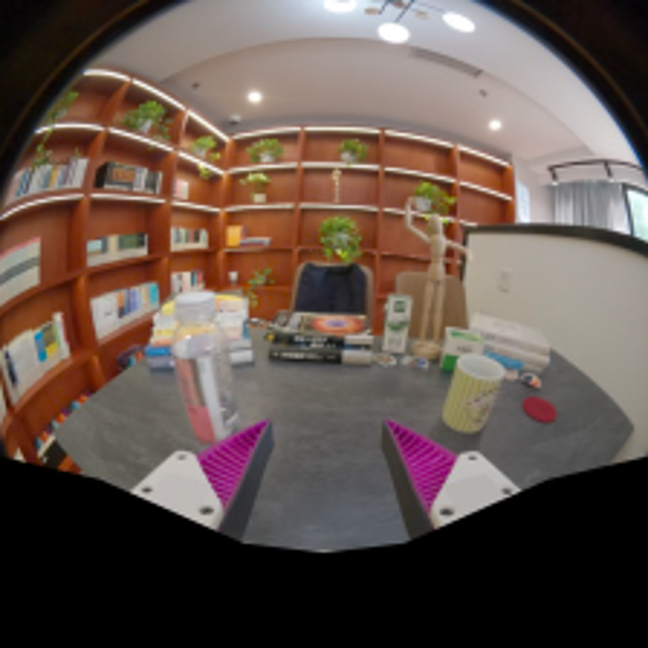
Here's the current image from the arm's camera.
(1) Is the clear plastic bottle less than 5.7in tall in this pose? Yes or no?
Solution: no
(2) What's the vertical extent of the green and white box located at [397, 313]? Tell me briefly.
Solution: It's 5.1in tall.
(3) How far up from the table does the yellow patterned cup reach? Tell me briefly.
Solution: It stands 3.7in high.
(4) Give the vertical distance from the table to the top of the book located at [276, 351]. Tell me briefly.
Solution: It reaches 1.0in.
